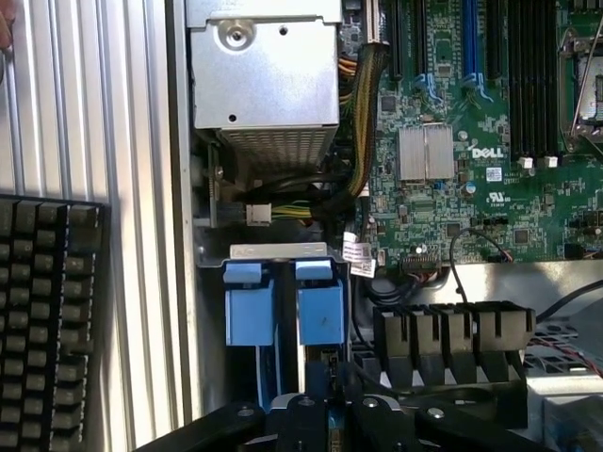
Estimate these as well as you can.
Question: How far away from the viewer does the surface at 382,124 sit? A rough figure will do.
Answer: I'd say 30 cm.

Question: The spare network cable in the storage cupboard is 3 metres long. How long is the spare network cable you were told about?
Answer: 3 metres.

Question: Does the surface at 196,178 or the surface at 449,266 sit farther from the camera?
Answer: Looks like the surface at 449,266.

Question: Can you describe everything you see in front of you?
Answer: I'm looking down into an open computer case, with a green circuit board at the upper right, a silver metal box at the top and two blue plastic parts below it. Part of a black keyboard lies on a ridged, light-coloured surface to the left. My dark gripper reaches in from the bottom edge, near a row of black plastic parts.

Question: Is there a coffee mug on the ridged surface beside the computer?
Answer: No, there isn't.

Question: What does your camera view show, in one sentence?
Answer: It shows the inside of an open Dell computer seen from above, with a keyboard lying beside it.

